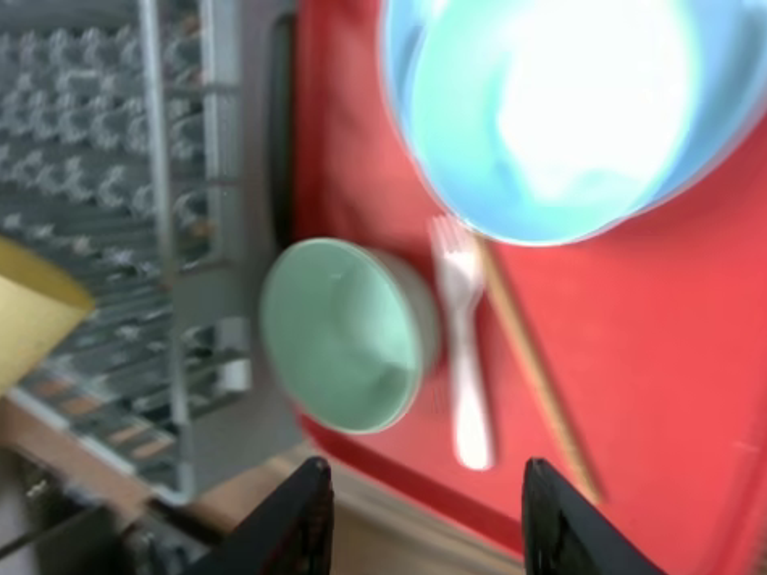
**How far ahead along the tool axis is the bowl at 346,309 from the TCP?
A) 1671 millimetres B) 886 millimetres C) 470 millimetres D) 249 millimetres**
D

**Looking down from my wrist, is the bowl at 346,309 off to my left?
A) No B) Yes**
B

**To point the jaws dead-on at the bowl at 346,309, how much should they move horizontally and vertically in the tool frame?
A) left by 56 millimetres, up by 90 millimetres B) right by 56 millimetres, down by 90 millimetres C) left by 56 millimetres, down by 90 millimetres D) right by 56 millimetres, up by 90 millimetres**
C

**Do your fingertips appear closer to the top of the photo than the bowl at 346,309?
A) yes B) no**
B

